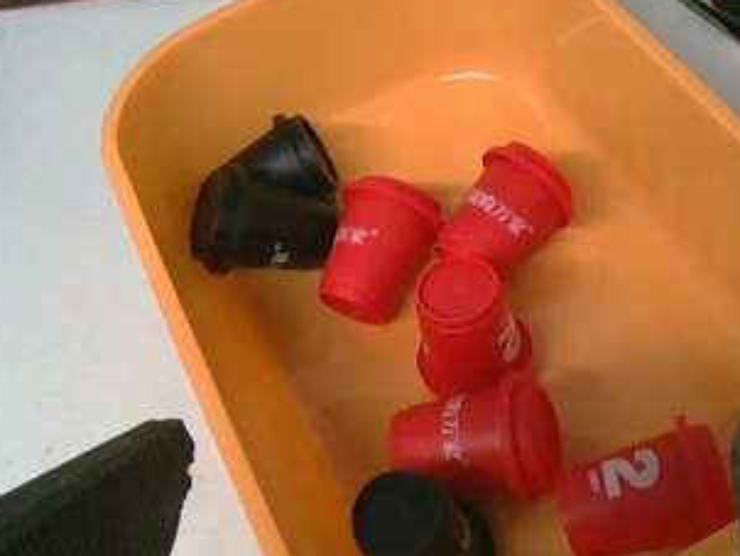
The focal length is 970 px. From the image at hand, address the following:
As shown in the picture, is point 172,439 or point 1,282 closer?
point 172,439

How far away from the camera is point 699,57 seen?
36.9 centimetres

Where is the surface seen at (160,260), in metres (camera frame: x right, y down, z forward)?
(-0.059, -0.005, 0.280)

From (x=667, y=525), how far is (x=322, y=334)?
0.136 metres

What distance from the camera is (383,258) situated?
0.314 metres

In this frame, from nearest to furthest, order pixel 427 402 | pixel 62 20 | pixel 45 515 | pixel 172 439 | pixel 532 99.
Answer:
1. pixel 45 515
2. pixel 172 439
3. pixel 427 402
4. pixel 532 99
5. pixel 62 20

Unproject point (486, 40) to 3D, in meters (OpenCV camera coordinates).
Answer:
(0.045, -0.090, 0.368)

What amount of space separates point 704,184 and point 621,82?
48 mm

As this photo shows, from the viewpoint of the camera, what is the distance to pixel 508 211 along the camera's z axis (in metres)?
0.309

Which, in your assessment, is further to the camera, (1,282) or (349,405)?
(1,282)

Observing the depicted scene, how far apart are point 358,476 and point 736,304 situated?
0.128 m

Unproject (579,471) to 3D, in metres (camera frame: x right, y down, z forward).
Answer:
(0.056, 0.052, 0.253)

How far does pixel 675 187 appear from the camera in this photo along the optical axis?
0.988ft

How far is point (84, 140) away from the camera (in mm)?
422

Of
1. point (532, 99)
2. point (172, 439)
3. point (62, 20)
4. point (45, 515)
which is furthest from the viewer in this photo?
point (62, 20)

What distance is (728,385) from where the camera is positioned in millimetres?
283

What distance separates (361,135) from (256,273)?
72 mm

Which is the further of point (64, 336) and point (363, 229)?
point (64, 336)

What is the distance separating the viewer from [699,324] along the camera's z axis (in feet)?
0.974

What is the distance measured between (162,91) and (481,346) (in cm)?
14.7

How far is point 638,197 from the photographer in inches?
12.88

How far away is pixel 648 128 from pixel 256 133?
0.478ft

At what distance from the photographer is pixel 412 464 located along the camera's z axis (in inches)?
10.63
